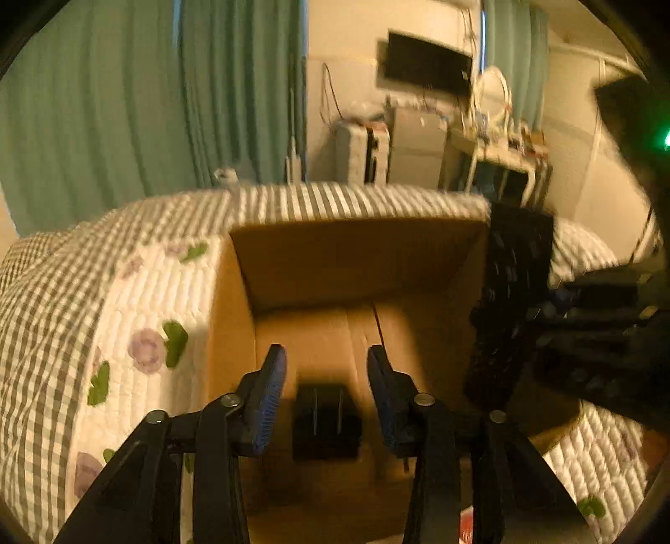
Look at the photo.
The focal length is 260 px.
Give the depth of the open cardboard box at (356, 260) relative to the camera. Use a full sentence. The open cardboard box at (356, 260) sits 0.206 m from the camera.
